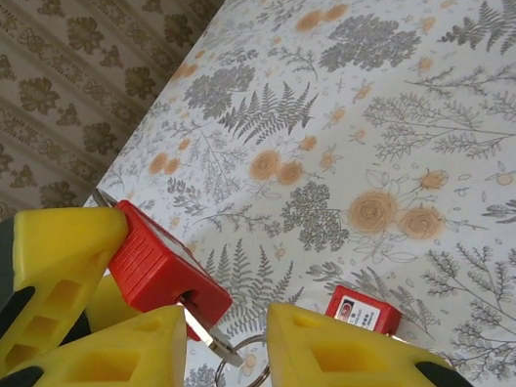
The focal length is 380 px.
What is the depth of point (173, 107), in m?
0.67
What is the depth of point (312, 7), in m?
0.55
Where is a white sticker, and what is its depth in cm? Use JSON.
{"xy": [352, 311], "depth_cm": 27.5}
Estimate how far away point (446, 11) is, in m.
0.39
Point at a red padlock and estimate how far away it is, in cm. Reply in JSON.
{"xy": [156, 272], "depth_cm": 11.5}
